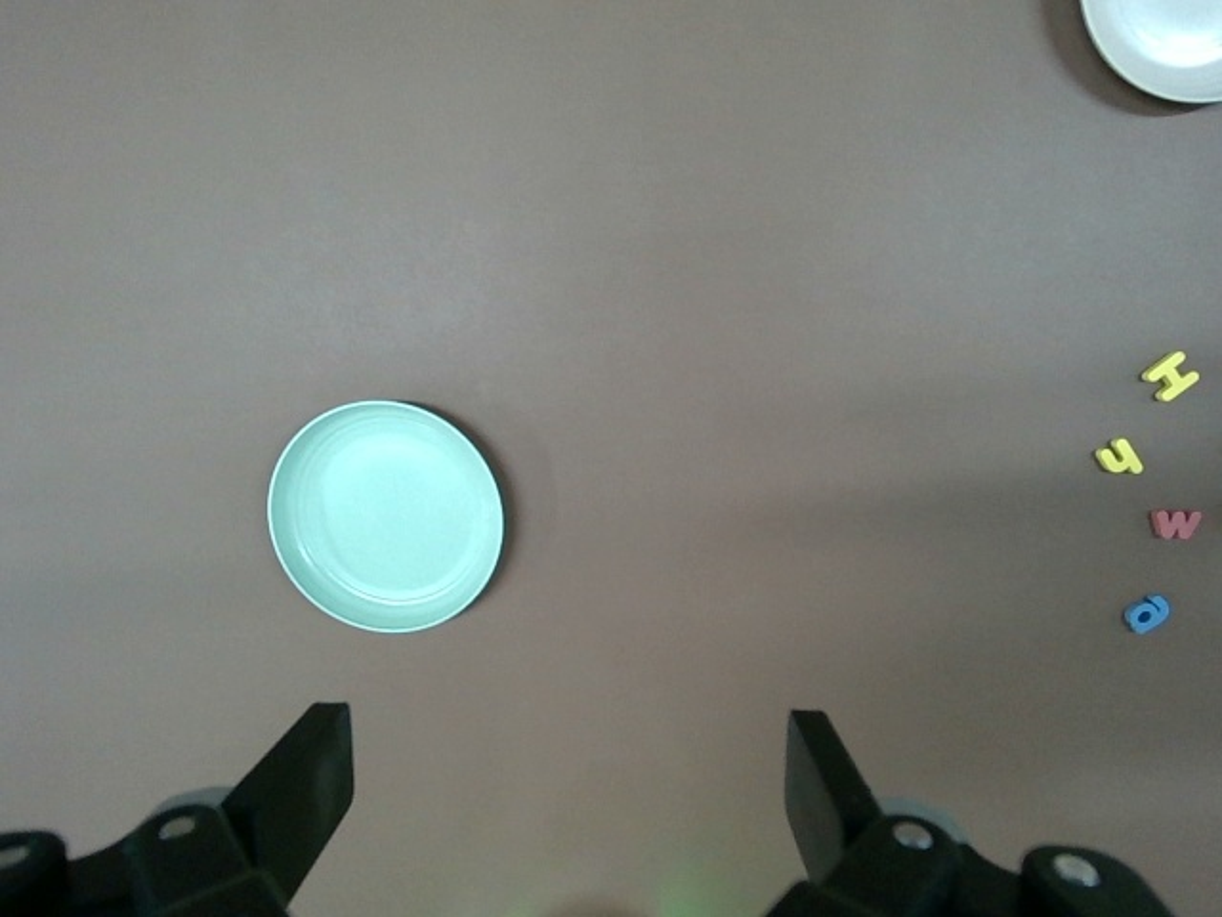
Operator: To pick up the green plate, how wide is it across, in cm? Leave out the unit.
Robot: 20.1
